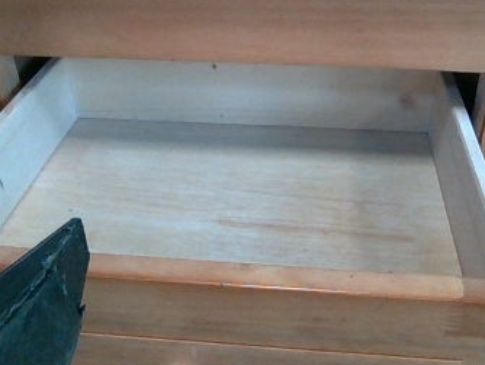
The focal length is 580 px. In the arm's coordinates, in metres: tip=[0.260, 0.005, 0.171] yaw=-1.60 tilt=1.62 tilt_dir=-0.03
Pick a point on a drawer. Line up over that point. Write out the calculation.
Drawer: at (237, 274)
Where the gripper would land: below the picture
Error right in the picture ≈ -0.024 m
Error up in the picture ≈ 0.114 m
Picture right, in the arm's axes = (cos(yaw), sin(yaw)) = (cos(-1.60), sin(-1.60)) = (-0.029, -1.000)
Picture up, in the arm's axes = (-sin(yaw), cos(yaw)) = (1.000, -0.029)
Move = error right · picture right + error up · picture up = -0.024 · (-0.029, -1.000) + 0.114 · (1.000, -0.029) = (0.115, 0.021) m
Target = tip + move = (0.260, 0.005) + (0.115, 0.021) = (0.375, 0.026) m
Length of the move = √(0.115² + 0.021²) = 0.117 m
Lined up before moving (within 0.02 m)? 0.117 ≥ 0.02, so no
